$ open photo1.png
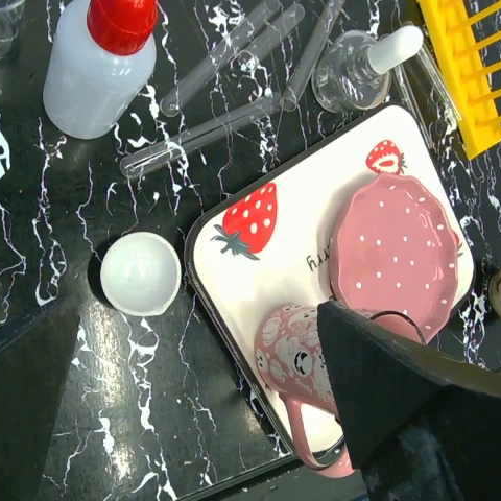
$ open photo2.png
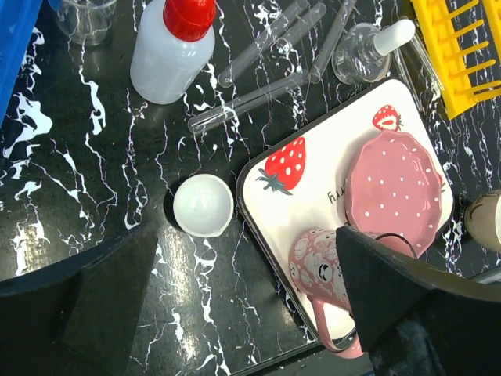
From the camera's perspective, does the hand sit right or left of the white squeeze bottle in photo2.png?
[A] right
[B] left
[A]
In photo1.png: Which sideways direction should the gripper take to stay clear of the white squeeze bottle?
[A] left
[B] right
[B]
